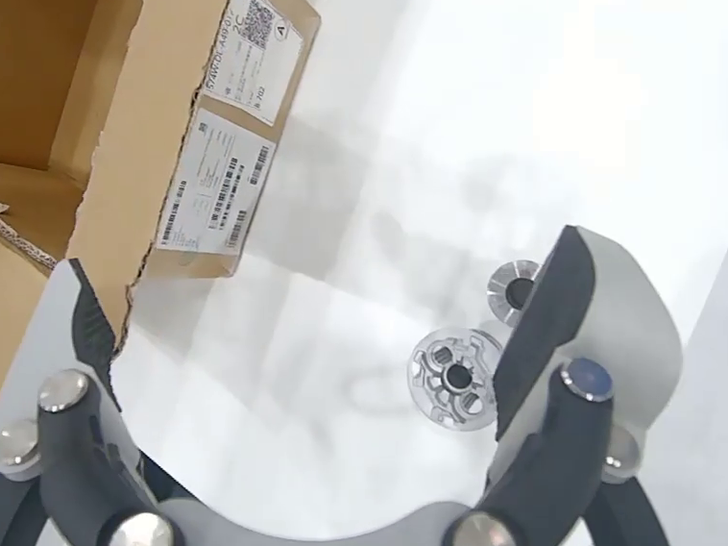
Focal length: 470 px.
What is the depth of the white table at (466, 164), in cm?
32.5
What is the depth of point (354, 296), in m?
0.361
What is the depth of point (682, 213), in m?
0.268
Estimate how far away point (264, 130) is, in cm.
37.9
